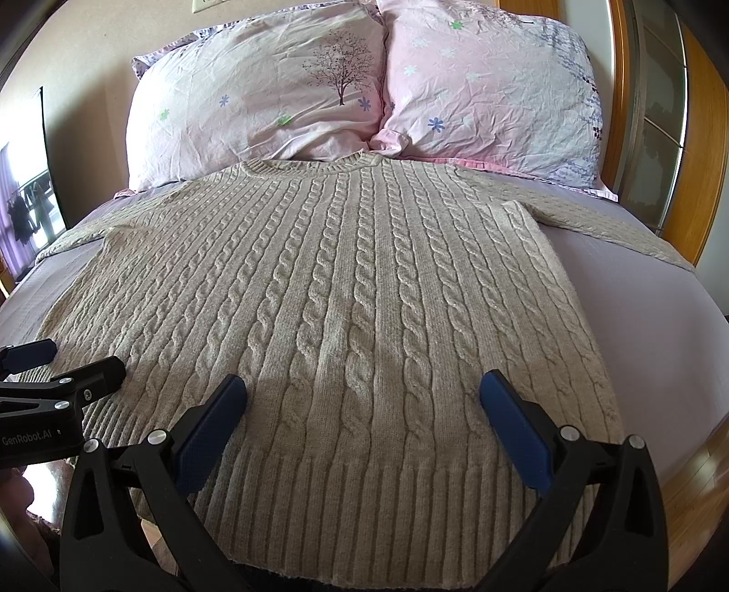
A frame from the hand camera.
(1) camera to the point at (174,243) distance pls
(A) 22.1 cm
(B) 40.0 cm
Solution: A
(2) camera to the point at (550,125) distance pls
(A) 32.0 cm
(B) 92.1 cm
(C) 18.9 cm
(D) 54.3 cm
Solution: A
(3) camera to the point at (234,456) distance pls
(A) 39.7 cm
(B) 18.9 cm
(C) 9.0 cm
(D) 4.3 cm
Solution: C
(4) camera to the point at (259,170) distance pls
(A) 120.8 cm
(B) 55.3 cm
(C) 37.4 cm
(D) 81.7 cm
Solution: C
(5) camera to the point at (341,258) distance pls
(A) 28.2 cm
(B) 19.1 cm
Solution: B
(6) camera to the point at (248,247) distance pls
(A) 13.5 cm
(B) 20.6 cm
Solution: B
(7) Along the viewing direction, how far away is the point at (366,156)?
(A) 21.4 cm
(B) 38.8 cm
Solution: B
(8) Estimate the true distance between the point at (234,456) and the point at (248,247).
(A) 15.9 cm
(B) 24.8 cm
(C) 10.2 cm
Solution: A
